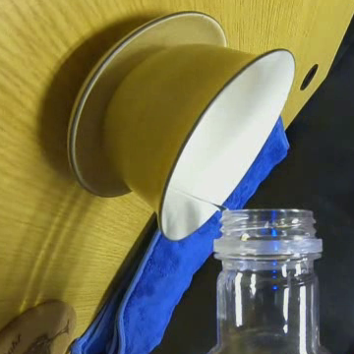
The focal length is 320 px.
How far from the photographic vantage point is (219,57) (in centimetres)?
8.0

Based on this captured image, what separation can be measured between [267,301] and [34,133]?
97mm

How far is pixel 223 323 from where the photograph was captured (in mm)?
95

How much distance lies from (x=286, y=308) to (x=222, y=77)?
0.078m

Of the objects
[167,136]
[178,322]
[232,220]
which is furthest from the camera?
[178,322]

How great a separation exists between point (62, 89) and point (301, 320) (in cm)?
11.5

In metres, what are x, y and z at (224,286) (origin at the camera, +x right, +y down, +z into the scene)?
(0.015, 0.041, 0.097)

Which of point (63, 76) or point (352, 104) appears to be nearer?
point (63, 76)

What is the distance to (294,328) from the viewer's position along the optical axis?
0.083 meters

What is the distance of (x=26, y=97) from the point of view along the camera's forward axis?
83 millimetres

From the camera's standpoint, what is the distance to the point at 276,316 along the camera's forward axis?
3.35 inches

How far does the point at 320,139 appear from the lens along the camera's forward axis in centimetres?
53.6

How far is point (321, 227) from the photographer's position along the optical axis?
1.511 ft

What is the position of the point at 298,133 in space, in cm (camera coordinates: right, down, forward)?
(22.3, -9.9, 55.5)

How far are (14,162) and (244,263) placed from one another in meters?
0.084

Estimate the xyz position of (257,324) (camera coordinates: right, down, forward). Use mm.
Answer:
(24, 53, 86)

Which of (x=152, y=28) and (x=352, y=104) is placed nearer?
(x=152, y=28)

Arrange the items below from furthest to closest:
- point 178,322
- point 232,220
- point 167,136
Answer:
1. point 178,322
2. point 232,220
3. point 167,136

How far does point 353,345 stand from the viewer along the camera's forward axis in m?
0.349

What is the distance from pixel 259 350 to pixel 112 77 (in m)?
0.105

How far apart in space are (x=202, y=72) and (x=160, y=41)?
3.0 centimetres

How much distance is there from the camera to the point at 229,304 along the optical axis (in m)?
0.093

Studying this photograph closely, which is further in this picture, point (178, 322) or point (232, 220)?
point (178, 322)
